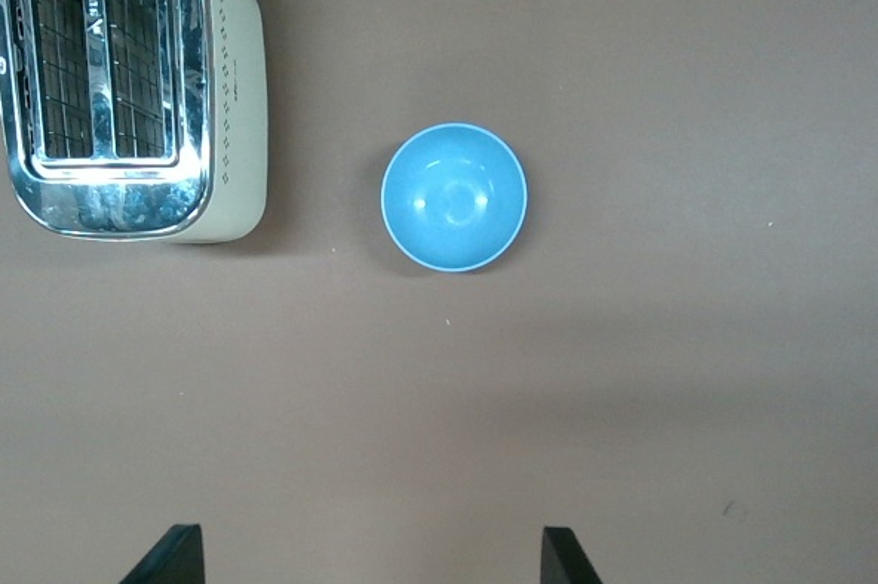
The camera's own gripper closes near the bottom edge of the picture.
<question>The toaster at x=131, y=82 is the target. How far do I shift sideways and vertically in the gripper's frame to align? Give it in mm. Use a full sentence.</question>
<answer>The alignment correction needed for the toaster at x=131, y=82 in the end effector's frame is 199 mm left and 236 mm up.</answer>
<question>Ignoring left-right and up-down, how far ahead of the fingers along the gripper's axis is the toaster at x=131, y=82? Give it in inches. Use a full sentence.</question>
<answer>Counting only the direction the gripper points, the toaster at x=131, y=82 is ahead of the jaw tips by 11.3 in.</answer>
